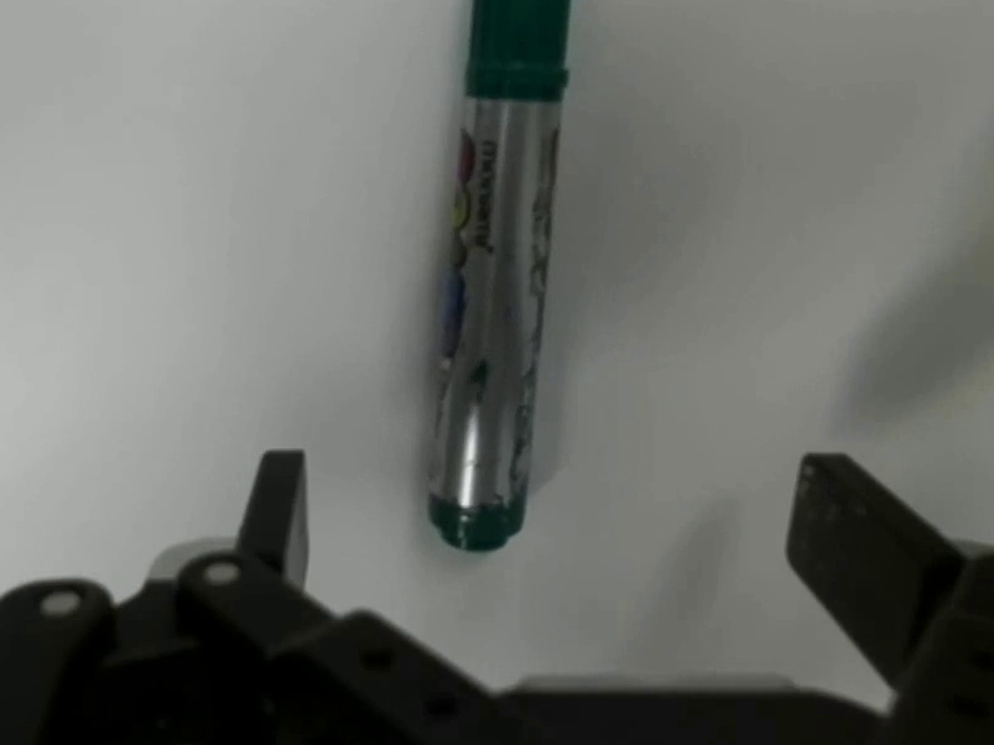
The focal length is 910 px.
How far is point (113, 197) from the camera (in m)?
0.18
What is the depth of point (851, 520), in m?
0.14
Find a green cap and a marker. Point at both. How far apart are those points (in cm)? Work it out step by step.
Green cap: at (520, 58), depth ≈ 15.2 cm
Marker: at (493, 314), depth ≈ 16.5 cm
Difference in the image plane ≈ 4.2 cm
Depth difference = 16.5 - 15.2 = 1.3 cm
Total distance = sqrt(difference in the image plane^2 + depth difference^2) = sqrt(4.2^2 + 1.3^2) = 4.4 cm
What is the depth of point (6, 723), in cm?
8.9
